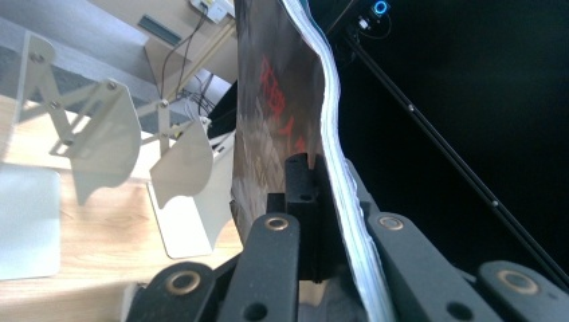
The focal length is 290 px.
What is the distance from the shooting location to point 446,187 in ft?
3.899

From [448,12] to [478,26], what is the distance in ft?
0.455

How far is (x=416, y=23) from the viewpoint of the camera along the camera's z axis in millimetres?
1295

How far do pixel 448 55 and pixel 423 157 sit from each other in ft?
1.418

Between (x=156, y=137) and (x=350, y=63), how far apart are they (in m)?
1.317

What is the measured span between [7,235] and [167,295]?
35.2 centimetres

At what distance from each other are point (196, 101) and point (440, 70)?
158.9 cm

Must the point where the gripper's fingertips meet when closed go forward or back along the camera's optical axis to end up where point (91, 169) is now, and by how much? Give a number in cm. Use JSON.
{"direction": "forward", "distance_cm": 22.4}

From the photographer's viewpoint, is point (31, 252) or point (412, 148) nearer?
point (31, 252)

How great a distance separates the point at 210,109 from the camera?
2.152m

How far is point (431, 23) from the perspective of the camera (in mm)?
1250

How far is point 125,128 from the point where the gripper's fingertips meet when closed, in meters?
0.277

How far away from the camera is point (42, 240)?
0.309 m

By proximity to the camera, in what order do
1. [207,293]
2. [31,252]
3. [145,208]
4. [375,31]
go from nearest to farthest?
[207,293] < [31,252] < [145,208] < [375,31]

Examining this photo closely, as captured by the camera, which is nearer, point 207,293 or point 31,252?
point 207,293

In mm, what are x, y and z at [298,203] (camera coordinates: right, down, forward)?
(4, 12, 80)

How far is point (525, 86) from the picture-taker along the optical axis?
1.022 m

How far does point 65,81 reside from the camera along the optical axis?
133.3 cm

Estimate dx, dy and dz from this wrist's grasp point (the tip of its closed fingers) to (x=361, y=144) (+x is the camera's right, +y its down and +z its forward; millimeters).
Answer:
(367, -91, 1325)

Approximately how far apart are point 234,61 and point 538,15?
1460mm

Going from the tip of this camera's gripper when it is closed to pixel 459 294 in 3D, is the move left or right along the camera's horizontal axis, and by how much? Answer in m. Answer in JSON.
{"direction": "right", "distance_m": 0.021}

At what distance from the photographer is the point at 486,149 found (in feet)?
3.605

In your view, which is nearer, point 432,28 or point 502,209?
point 502,209

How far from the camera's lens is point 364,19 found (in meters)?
1.487

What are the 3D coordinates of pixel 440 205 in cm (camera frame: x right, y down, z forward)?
(64.0, 18.5, 119.2)

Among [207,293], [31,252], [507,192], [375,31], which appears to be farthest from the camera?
[375,31]

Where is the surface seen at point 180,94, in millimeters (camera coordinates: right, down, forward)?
(-710, -451, 1969)
